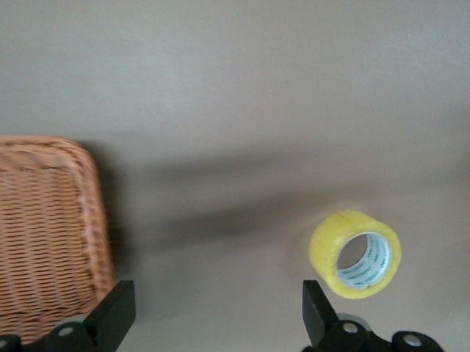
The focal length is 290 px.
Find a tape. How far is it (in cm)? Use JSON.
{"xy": [358, 281], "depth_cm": 38.4}
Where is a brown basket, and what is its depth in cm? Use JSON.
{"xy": [56, 267], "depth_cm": 33.0}
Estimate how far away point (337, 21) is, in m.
0.346
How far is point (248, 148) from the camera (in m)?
0.355
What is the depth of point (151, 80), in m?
0.319
